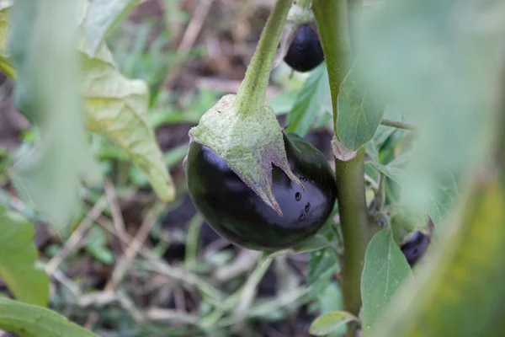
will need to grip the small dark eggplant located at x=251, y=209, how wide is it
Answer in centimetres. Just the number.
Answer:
8.2
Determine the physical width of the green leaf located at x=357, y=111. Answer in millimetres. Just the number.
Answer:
22
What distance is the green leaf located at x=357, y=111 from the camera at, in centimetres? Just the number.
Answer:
43.7
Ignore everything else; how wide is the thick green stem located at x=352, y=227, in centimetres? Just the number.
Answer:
1.7
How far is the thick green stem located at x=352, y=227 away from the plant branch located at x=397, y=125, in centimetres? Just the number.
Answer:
7.7
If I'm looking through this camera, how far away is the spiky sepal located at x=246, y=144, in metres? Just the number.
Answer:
0.485
